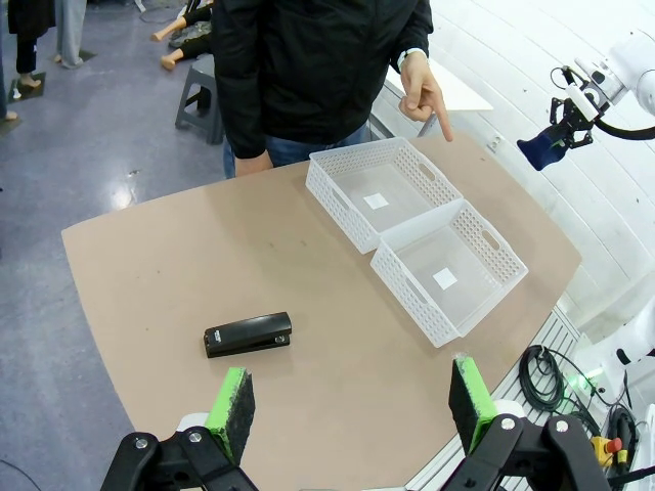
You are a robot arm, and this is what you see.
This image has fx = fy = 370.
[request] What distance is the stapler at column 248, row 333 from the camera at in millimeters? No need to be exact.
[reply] Approx. 465 mm
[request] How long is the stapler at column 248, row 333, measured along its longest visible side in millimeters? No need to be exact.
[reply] Approx. 116 mm
